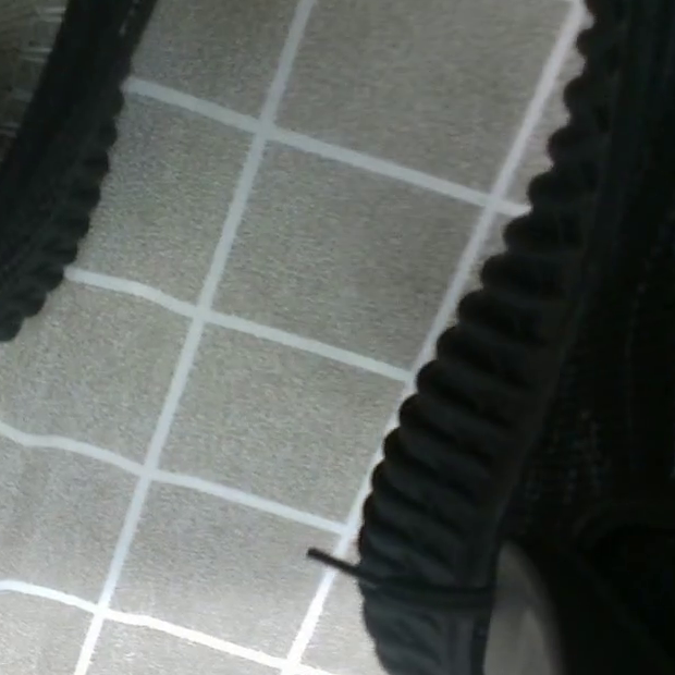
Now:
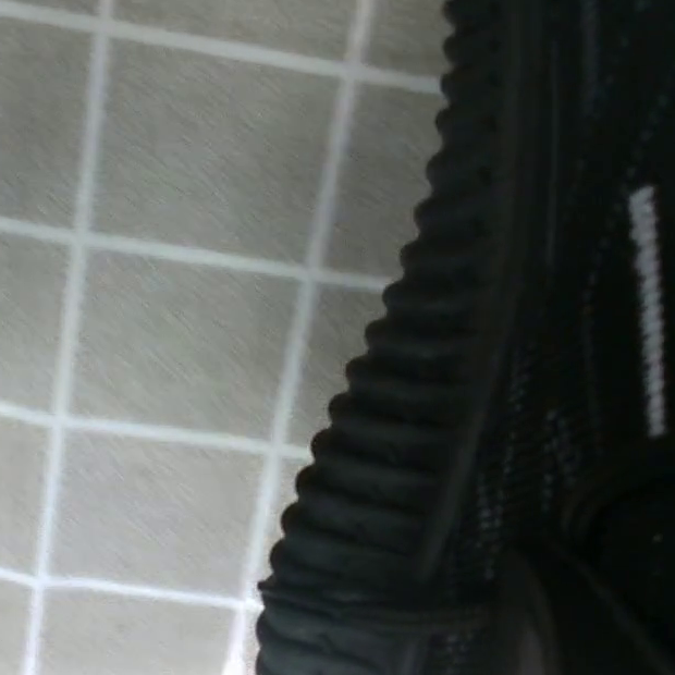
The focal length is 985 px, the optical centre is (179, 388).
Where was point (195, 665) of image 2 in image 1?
[283, 583]
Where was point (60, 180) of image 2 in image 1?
[256, 61]
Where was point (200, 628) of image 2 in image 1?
[297, 547]
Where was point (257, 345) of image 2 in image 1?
[418, 269]
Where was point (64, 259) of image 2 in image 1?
[242, 146]
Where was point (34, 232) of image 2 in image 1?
[218, 112]
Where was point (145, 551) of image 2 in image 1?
[257, 460]
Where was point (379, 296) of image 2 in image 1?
hidden
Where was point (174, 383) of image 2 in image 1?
[325, 294]
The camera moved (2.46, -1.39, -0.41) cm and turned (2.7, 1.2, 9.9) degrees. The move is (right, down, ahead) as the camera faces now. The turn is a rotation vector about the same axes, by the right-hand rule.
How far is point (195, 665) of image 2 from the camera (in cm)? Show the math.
Match in image 1: (283, 583)
Lens distortion: small
With the camera's turn undone = (283, 583) rotated by (-2.7, -1.2, -9.9) degrees = (299, 612)
Shift in x = 299 − 195 = 104 px
Pixels from centre = 299 − 179 = 120 px
Depth = (focal length × move right − pixels from centre × move ahead) ÷ shift = (985 × 2.46 − 120 × (-0.41)) ÷ 104 = (2423.1 − (-49.2)) ÷ 104 = 2472.3 ÷ 104 = 23.8 cm
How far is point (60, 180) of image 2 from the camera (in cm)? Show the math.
Match in image 1: (256, 61)
Lens distortion: small
With the camera's turn undone = (256, 61) rotated by (-2.7, -1.2, -9.9) degrees = (182, 105)
Shift in x = 182 − 60 = 122 px
Pixels from centre = 182 − 179 = 3 px
Depth = (focal length × move right − pixels from centre × move ahead) ÷ shift = (985 × 2.46 − 3 × (-0.41)) ÷ 122 = (2423.1 − (-1.23)) ÷ 122 = 2424.33 ÷ 122 = 19.9 cm
